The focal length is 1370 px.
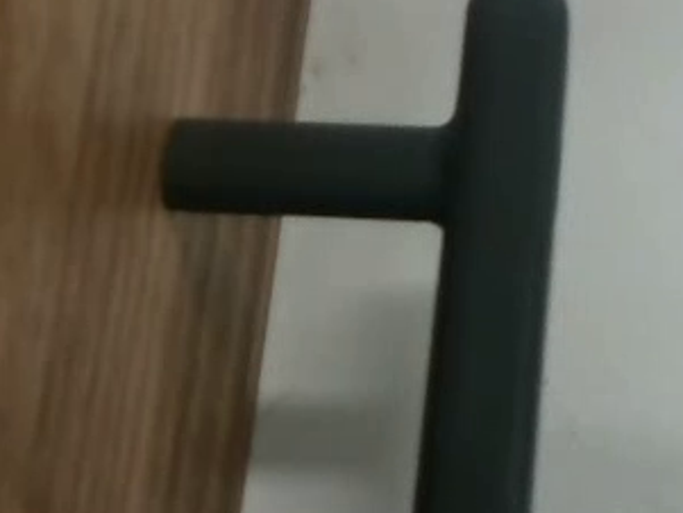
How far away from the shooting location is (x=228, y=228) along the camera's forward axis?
245mm

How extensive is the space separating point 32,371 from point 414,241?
0.122 meters

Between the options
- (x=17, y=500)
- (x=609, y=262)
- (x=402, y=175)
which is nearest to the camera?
(x=17, y=500)

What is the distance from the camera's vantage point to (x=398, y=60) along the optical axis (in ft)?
0.947

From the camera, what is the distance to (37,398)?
169mm

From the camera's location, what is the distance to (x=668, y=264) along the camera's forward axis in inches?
10.19

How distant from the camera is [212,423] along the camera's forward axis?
0.241 meters

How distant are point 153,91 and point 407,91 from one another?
9.1 centimetres

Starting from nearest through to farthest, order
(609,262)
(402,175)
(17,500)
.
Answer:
(17,500) → (402,175) → (609,262)

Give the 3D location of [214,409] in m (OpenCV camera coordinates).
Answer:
(-0.022, 0.027, 0.242)

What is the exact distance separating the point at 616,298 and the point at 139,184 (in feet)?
0.334

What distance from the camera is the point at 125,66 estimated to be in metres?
0.194

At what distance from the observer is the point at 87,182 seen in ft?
0.597

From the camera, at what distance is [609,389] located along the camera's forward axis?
0.832 feet

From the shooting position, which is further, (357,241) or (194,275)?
(357,241)

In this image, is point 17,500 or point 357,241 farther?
point 357,241

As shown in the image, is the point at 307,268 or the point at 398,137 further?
the point at 307,268

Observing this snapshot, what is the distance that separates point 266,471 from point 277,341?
0.087 feet

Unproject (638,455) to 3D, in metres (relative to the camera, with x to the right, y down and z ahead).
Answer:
(0.055, 0.037, 0.248)

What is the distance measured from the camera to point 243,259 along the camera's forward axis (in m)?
0.257

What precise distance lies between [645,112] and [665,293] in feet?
0.125

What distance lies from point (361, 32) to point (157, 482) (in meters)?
0.119

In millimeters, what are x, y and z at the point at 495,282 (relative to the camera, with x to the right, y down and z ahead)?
(20, 3, 181)
